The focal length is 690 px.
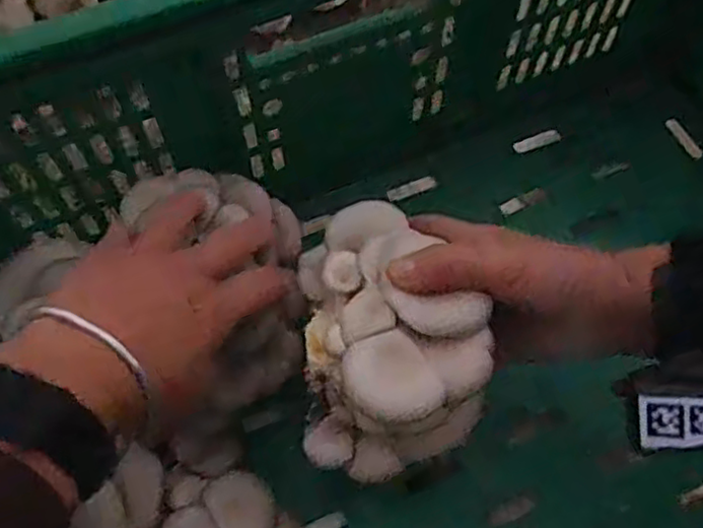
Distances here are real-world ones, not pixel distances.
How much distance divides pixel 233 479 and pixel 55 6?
134.1 cm

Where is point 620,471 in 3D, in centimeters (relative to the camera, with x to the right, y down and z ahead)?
(16.3, 12.6, 41.8)

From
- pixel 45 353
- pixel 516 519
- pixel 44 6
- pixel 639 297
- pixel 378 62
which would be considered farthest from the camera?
pixel 44 6

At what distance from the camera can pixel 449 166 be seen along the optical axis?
21.68 inches

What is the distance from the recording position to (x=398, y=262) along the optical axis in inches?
12.80

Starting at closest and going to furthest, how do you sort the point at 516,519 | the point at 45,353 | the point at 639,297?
the point at 45,353 → the point at 639,297 → the point at 516,519

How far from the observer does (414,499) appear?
0.463 metres

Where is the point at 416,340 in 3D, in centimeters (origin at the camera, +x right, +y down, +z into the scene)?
(3.0, 3.6, 32.1)

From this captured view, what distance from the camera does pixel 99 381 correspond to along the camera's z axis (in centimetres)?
26.1

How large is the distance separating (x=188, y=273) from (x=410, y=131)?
0.875 ft

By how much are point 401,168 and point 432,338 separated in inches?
10.07

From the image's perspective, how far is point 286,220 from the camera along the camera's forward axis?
412 mm

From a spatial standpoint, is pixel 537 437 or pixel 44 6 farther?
pixel 44 6

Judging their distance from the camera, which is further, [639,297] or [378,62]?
[378,62]

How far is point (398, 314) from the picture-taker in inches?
12.76

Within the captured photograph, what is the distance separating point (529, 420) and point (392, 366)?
18.7cm

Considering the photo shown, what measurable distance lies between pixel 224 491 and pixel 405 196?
269mm

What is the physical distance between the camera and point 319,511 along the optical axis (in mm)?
456

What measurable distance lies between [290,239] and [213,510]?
15.8cm

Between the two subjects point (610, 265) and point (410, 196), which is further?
point (410, 196)

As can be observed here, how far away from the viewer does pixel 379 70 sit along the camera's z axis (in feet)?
1.731

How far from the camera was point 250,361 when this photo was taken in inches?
15.47

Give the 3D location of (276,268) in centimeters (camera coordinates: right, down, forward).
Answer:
(-4.3, 0.3, 39.8)
